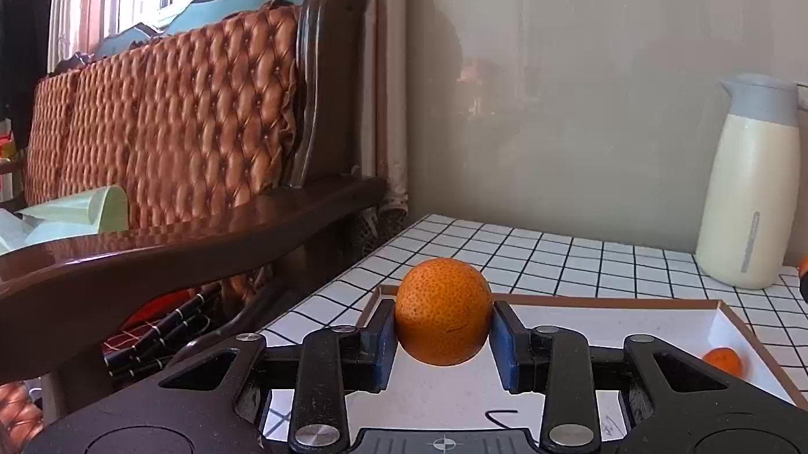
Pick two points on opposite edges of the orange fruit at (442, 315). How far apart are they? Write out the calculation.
True size ≈ 3.6 cm
Edges: (440, 364), (446, 258)
Size in the image = √((446 - 440)² + (364 - 258)²) = 106 px
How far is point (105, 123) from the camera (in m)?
0.837
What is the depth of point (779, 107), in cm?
41.0
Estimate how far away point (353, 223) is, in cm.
71.1
